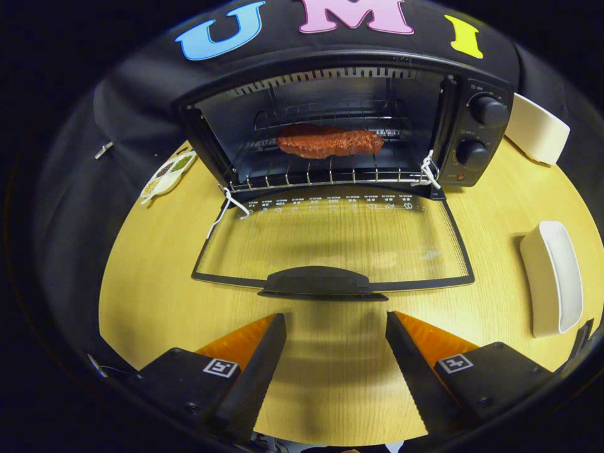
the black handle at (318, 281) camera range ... 19.3 cm
